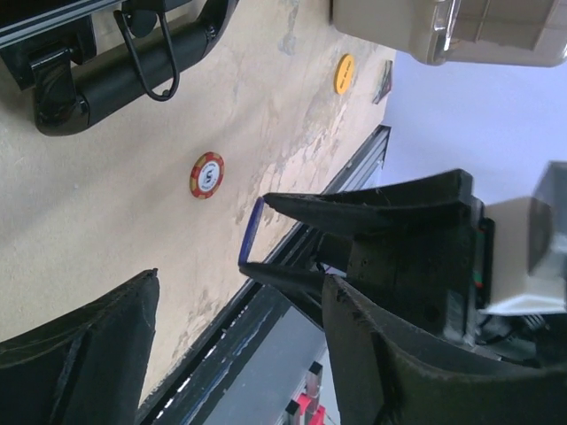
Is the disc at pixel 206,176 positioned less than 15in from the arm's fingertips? yes
